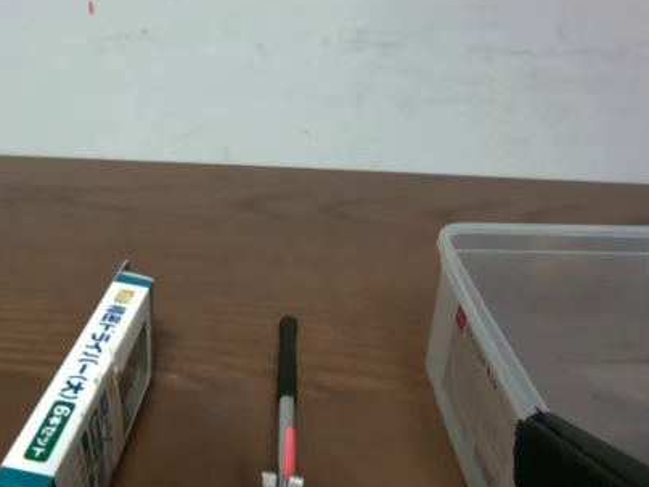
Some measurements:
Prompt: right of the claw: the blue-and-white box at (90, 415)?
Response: no

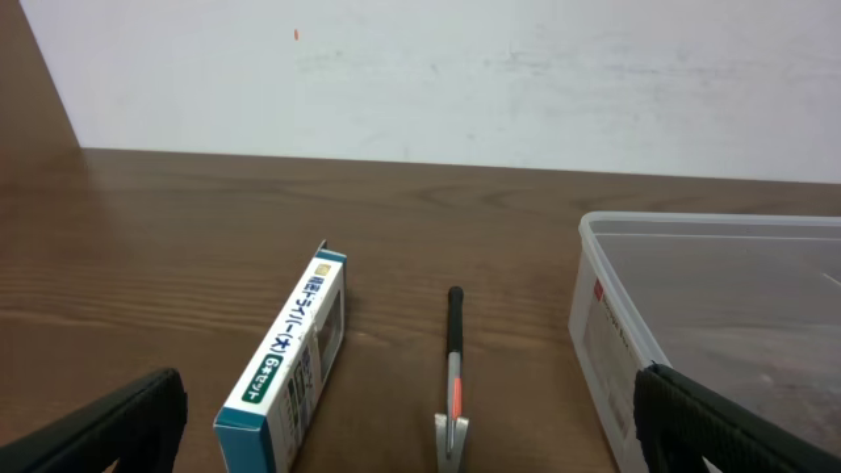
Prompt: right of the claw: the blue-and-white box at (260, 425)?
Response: no

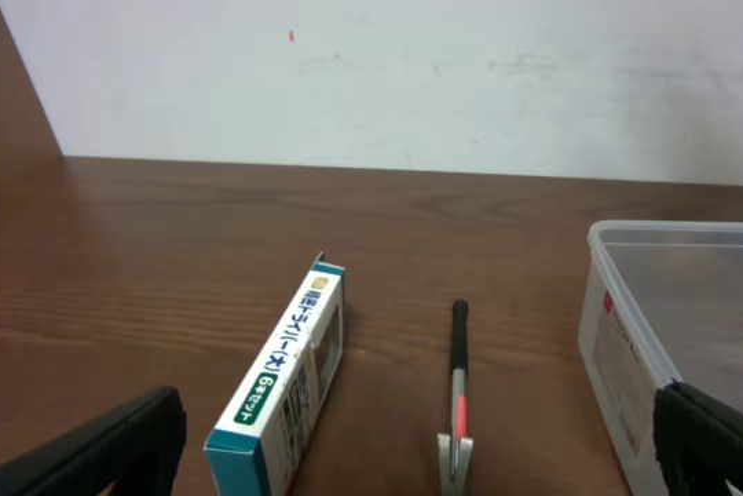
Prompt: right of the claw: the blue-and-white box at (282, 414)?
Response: no

